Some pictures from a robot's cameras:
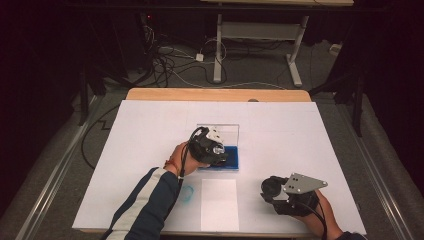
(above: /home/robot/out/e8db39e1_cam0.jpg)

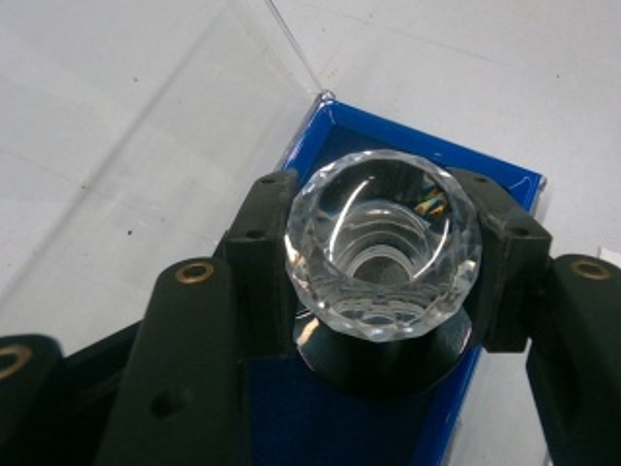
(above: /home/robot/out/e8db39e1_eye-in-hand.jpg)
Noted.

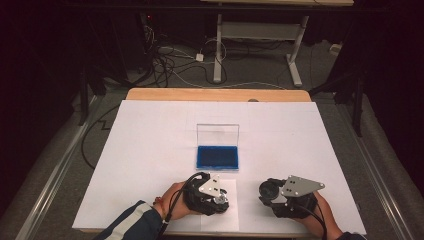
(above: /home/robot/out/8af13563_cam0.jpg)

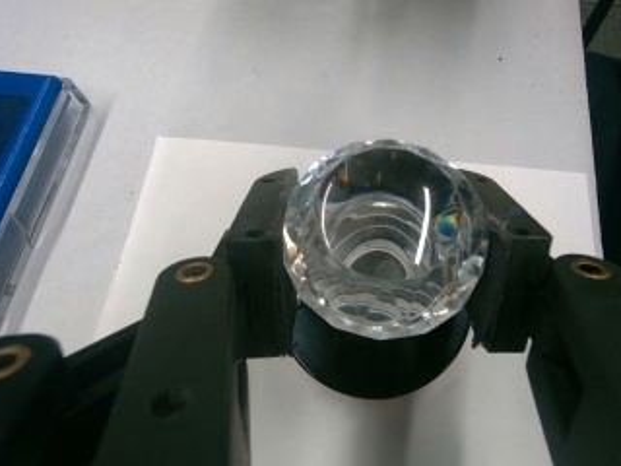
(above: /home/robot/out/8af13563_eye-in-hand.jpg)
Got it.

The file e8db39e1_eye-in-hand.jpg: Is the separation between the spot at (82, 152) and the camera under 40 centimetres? yes
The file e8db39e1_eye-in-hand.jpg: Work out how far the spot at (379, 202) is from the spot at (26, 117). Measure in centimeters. 17
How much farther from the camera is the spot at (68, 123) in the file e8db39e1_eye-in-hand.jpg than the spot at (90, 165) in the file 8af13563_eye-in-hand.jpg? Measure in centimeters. 4
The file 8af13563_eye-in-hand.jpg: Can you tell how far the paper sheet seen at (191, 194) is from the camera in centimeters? 15
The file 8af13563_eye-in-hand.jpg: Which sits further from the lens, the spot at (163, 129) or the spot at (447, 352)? spot at (163, 129)
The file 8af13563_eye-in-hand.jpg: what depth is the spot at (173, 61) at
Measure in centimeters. 17
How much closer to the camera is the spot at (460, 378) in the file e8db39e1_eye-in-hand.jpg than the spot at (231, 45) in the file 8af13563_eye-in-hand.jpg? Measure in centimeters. 6
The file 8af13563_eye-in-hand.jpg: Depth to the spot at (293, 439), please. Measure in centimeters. 12
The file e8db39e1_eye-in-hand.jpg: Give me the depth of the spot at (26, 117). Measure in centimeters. 19
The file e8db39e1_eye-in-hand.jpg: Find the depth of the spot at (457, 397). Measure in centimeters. 11
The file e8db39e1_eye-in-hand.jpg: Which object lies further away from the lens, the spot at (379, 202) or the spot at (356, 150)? spot at (356, 150)
